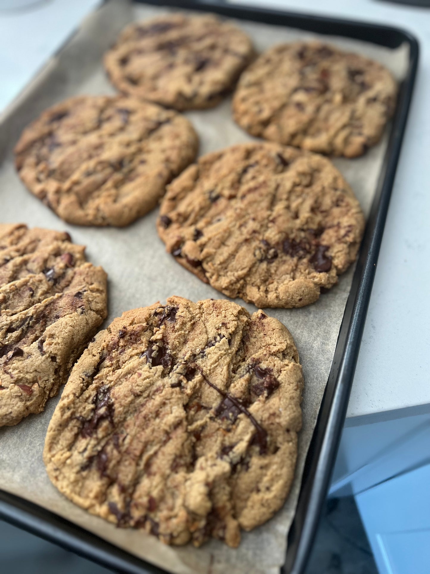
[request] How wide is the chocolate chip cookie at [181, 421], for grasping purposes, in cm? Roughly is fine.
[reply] 12 centimeters
